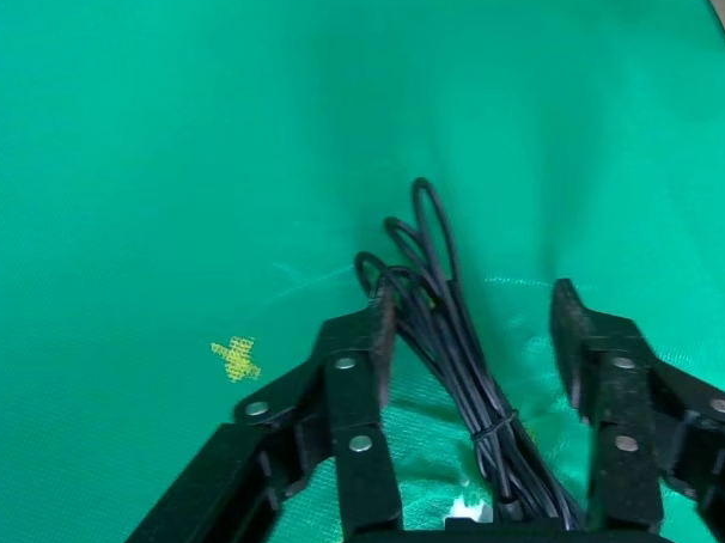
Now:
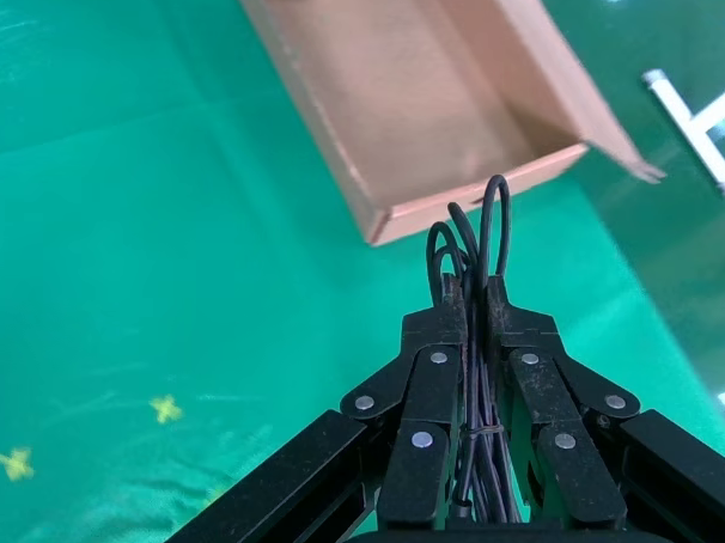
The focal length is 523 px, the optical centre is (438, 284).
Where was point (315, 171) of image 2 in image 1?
out of view
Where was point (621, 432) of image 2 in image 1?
on the gripper
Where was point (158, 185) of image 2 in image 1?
out of view
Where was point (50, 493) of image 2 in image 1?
hidden
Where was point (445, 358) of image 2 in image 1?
on the gripper
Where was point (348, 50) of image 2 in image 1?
out of view
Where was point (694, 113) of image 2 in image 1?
out of view
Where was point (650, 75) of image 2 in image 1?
out of view
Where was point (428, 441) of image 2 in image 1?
on the gripper
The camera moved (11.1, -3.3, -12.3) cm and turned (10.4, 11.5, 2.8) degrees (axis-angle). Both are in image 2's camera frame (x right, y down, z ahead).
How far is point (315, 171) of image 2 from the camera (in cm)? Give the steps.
Same point in image 1: out of view, so can't triangulate
Depth ≈ 36.5 cm
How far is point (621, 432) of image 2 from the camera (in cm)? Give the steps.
Same point in image 1: it moves with the camera, so can't triangulate
Depth ≈ 9.4 cm
